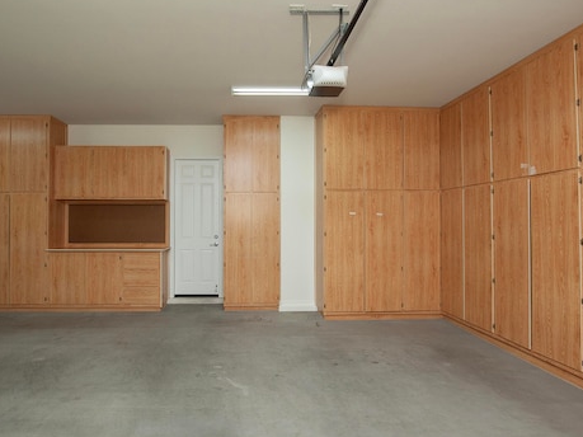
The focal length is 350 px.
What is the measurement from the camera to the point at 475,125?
15.4 feet

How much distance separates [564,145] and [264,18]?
293 cm

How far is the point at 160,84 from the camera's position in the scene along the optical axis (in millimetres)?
4158

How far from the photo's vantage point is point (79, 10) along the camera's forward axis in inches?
102

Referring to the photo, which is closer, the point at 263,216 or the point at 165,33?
the point at 165,33

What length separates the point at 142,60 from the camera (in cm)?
350

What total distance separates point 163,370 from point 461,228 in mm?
4136

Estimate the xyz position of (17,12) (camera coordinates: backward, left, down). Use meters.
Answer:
(-2.56, 2.20, -1.66)

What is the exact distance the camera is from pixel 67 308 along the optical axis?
526cm

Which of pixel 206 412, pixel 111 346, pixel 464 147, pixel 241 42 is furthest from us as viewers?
pixel 464 147

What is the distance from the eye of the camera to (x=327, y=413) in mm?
2702

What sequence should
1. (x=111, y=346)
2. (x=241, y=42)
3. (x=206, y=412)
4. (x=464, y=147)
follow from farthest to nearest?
(x=464, y=147), (x=111, y=346), (x=241, y=42), (x=206, y=412)

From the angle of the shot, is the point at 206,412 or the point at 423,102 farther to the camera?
the point at 423,102

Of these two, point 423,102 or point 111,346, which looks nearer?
point 111,346

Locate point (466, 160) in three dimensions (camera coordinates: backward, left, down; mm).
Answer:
(-4875, -2282, -772)

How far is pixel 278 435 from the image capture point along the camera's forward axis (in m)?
2.40

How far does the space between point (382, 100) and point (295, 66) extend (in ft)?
6.09

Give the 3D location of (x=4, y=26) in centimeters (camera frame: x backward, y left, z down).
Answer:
(-273, 247, -165)

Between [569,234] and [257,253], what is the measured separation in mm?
3739

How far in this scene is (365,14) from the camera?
2.90 meters

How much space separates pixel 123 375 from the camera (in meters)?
3.17

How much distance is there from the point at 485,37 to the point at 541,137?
114cm

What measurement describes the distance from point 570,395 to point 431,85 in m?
3.50
